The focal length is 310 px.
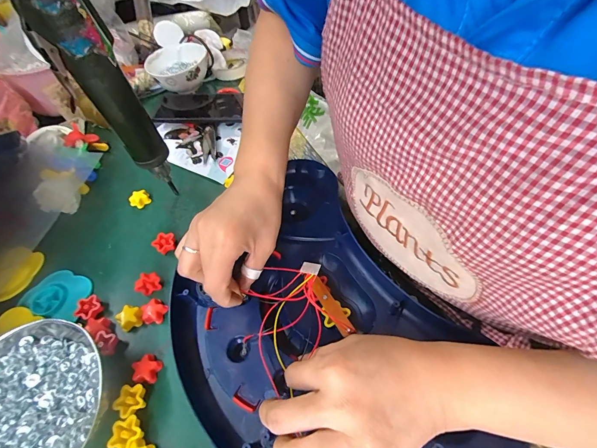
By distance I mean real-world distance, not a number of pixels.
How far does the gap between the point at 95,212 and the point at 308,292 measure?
34.0 centimetres

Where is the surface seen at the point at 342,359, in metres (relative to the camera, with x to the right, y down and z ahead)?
(0.028, 0.087, 0.198)

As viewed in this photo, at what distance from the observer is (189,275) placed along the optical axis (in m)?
0.265

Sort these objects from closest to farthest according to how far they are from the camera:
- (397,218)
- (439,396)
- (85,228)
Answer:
1. (439,396)
2. (397,218)
3. (85,228)

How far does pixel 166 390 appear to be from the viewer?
29.2cm

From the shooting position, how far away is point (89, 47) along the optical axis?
26.3 cm

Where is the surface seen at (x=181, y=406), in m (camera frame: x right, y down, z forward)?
(-0.108, 0.168, 0.285)

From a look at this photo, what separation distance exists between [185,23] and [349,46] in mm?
672

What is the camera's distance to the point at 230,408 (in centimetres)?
25.6

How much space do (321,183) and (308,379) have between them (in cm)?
23.2

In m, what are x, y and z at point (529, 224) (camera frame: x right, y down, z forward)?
(0.105, 0.000, 0.142)

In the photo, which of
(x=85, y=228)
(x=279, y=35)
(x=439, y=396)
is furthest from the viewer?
(x=85, y=228)

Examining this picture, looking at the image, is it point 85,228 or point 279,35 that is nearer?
point 279,35

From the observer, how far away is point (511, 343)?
0.929 ft

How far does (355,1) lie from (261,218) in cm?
16.7

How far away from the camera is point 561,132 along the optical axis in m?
0.120

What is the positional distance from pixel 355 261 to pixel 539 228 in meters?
0.185

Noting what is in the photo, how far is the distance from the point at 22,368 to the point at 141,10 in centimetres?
66.8

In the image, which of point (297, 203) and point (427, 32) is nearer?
point (427, 32)

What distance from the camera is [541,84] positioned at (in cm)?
12.0

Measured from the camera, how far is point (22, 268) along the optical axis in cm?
37.0

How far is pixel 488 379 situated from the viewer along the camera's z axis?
0.190 meters

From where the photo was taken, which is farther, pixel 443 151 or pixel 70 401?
pixel 70 401
